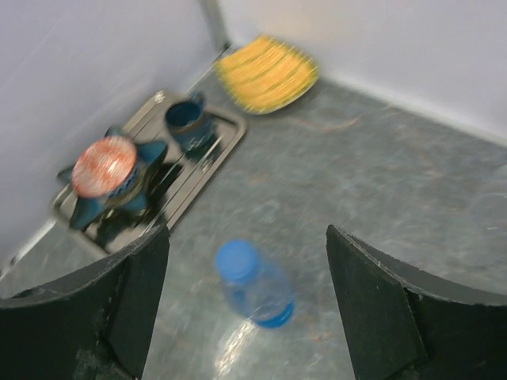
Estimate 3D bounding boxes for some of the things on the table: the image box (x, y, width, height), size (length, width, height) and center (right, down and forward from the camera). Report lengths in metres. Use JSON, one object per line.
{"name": "blue plastic bottle", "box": [215, 240, 79, 89], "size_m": [0.050, 0.048, 0.221], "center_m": [0.014, 0.116, 0.324]}

